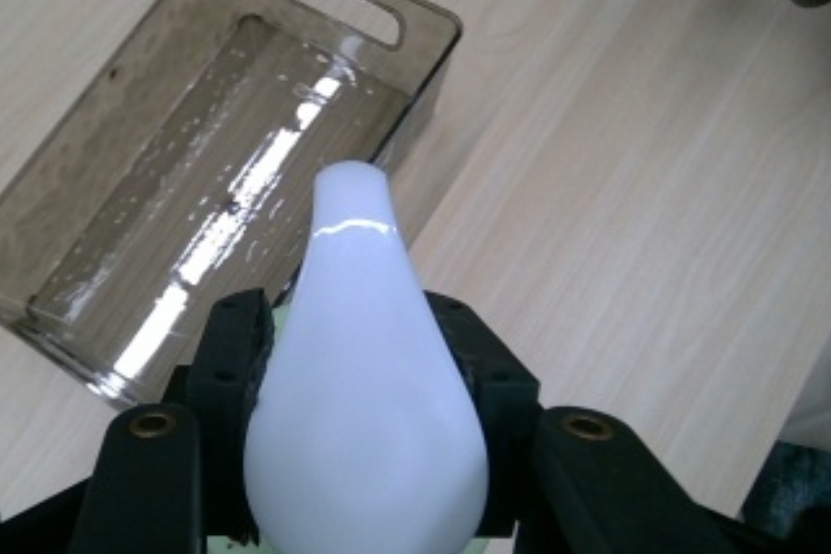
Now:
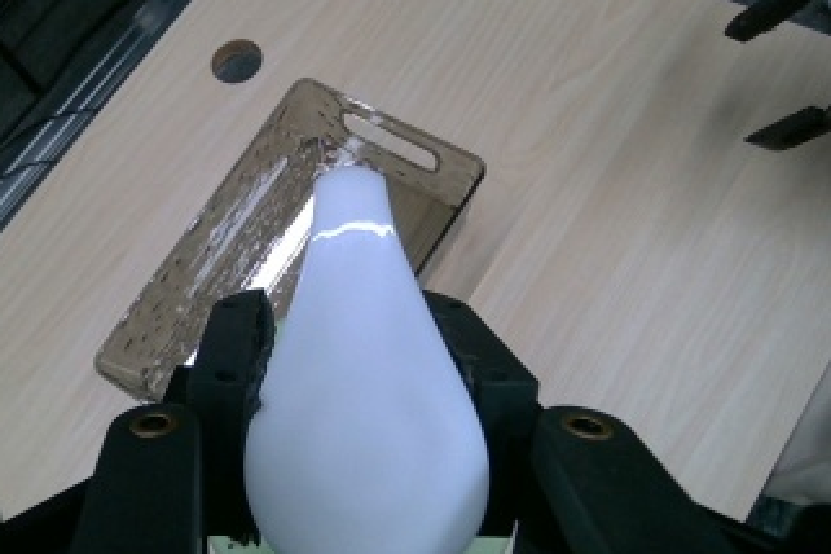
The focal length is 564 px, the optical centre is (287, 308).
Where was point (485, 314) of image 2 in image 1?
[455, 227]
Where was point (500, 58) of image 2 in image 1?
out of view
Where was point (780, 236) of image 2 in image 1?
[805, 136]
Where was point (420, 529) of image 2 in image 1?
moved
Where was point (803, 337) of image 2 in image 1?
[830, 254]
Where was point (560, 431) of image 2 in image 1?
on the gripper
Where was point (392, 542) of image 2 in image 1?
moved
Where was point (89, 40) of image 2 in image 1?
out of view
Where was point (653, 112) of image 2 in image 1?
out of view
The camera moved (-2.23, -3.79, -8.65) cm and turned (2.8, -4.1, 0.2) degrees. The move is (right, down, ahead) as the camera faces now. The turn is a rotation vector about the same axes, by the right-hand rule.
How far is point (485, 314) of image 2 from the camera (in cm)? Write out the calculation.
Match in image 1: (455, 227)
Lens distortion: small
Without the rotation = (455, 227) rotated by (-2.8, 4.1, -0.2) degrees = (499, 253)
Parallax in y = 253 - 314 = -61 px
Pixels from centre = 253 - 308 = -55 px
Depth = (focal length * move down - pixels from centre * move ahead) / parallax = (564 * (-3.79) - (-55) * (-8.65)) / (-61) = (-2137.56 - 475.75) / (-61) = -2613.31 / (-61) = 42.8 cm
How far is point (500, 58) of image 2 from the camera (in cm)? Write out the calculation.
Match in image 1: out of view, so can't triangulate
Estimated depth ~ 48.7 cm
